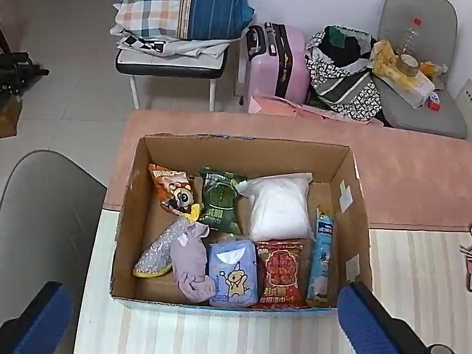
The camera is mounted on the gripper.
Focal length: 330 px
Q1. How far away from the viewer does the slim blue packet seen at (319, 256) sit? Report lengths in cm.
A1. 47.4cm.

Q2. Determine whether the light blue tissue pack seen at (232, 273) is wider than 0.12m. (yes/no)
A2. No.

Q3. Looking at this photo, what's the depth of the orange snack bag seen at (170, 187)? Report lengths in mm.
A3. 518mm.

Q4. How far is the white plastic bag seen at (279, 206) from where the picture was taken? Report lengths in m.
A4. 0.491m.

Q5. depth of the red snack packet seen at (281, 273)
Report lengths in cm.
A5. 45.7cm.

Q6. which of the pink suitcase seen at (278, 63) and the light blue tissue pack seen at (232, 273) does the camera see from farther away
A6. The pink suitcase.

